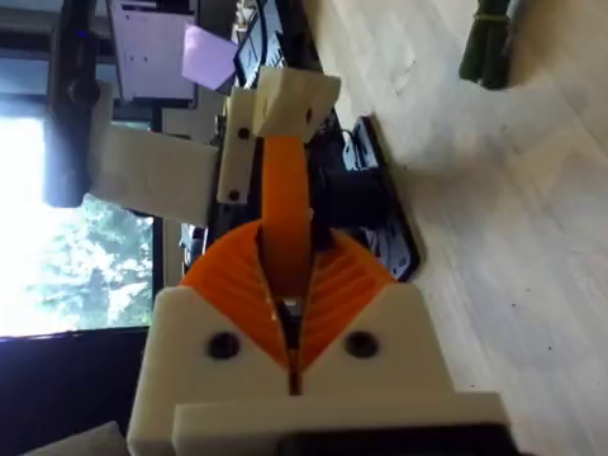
How far away from the viewer does the spot at pixel (279, 101) sit? Measure in millimeters. A rough figure will do. Reply in plain English. Close to 256 mm.
how far the spot at pixel (279, 101) from the spot at pixel (293, 172)
Measure in millimeters. A rough figure will do. Reply in plain English. Roughly 80 mm in a straight line.
Is the spot at pixel (247, 379) located more distant from the camera compared to the spot at pixel (255, 108)? (yes/no) No.
does the camera sit more than 90 mm from the spot at pixel (293, 172)
(yes/no) Yes.
The spot at pixel (55, 375) — depth? Measure in millimeters. A rough figure will do. Reply in plain English. 2444 mm, roughly.
How long would a straight line from the spot at pixel (255, 108) to the spot at pixel (131, 63) be? Measure in millimeters. A rough figure will do. Reply in plain English. About 3006 mm, straight-line.
